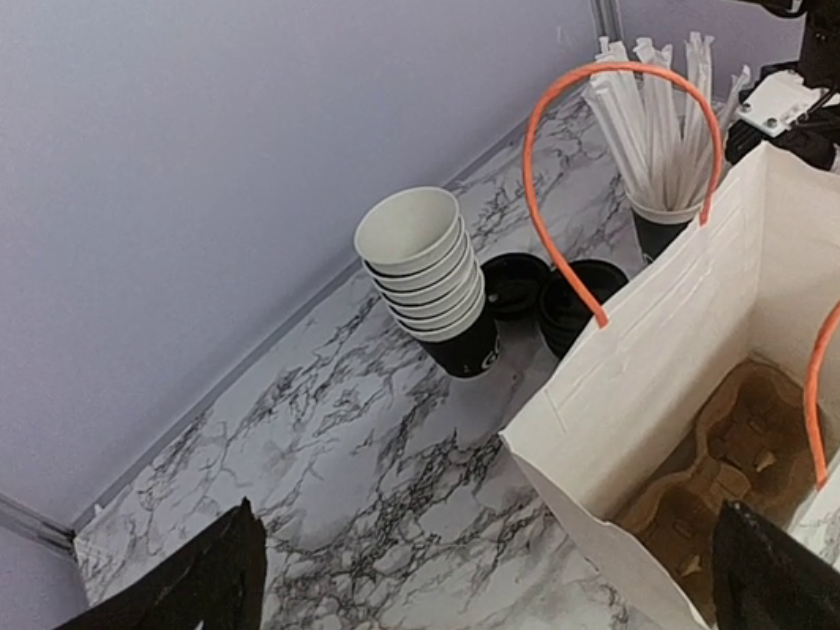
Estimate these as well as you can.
so is the white paper bag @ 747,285 left of the tool tip or what
True or false?
=> False
how much further does the gripper need to advance to be level with the white paper bag
(Unit: centimeters) Tell me briefly.
=> Roughly 22.3 cm ahead of the tips.
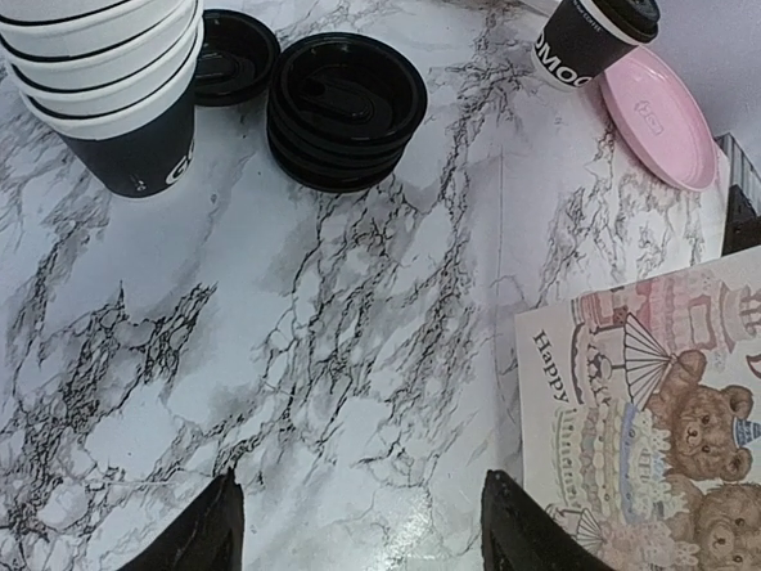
so is the smaller black lid @ 239,50 left of the tool tip or what
True or false?
=> True
how much further does the gripper need to advance to be level with the smaller black lid @ 239,50
(Unit: centimeters) Tell me briefly.
=> Roughly 26.3 cm ahead of the tips.
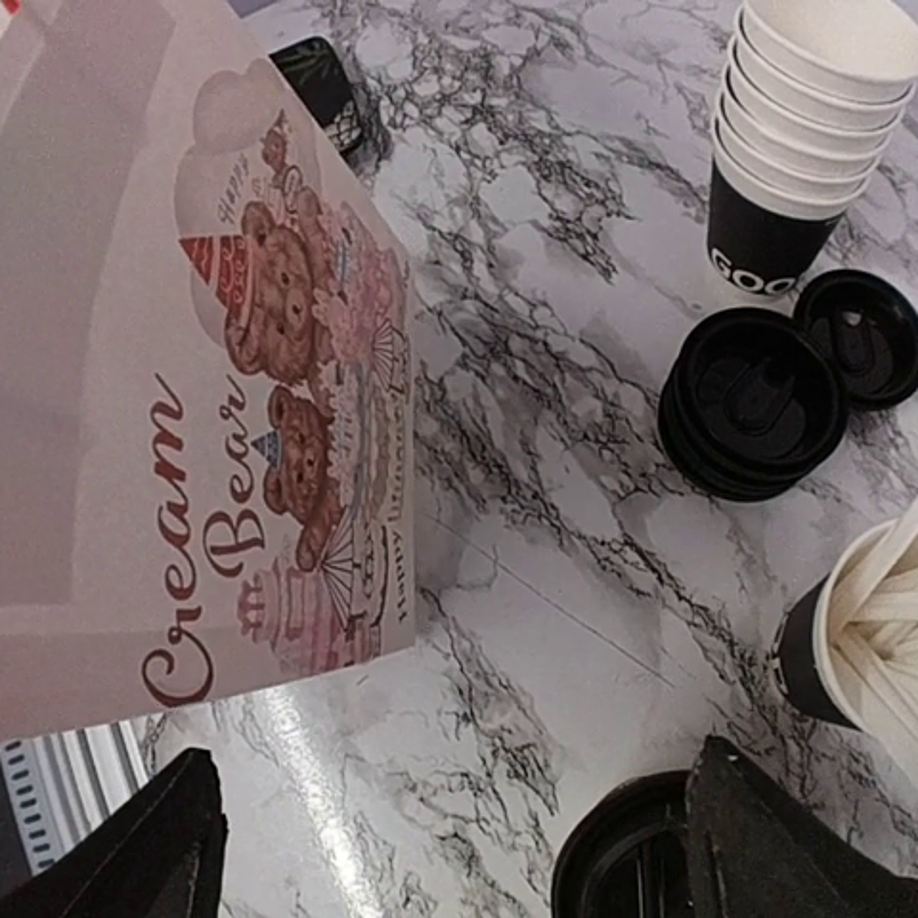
so is the smaller black lid @ 861,324 left of the tool tip or what
True or false?
=> False
how much further does the gripper need to advance to be level with the smaller black lid @ 861,324
(Unit: centimeters) Tell me briefly.
=> Roughly 28.5 cm ahead of the tips.
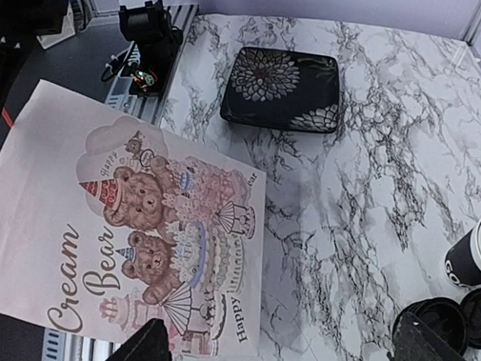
so is the white paper bag @ 120,224 left of the tool tip or what
True or false?
=> True
how much further does the gripper need to advance to be level with the white paper bag @ 120,224
(Unit: centimeters) Tell me briefly.
=> Roughly 14.7 cm ahead of the tips.
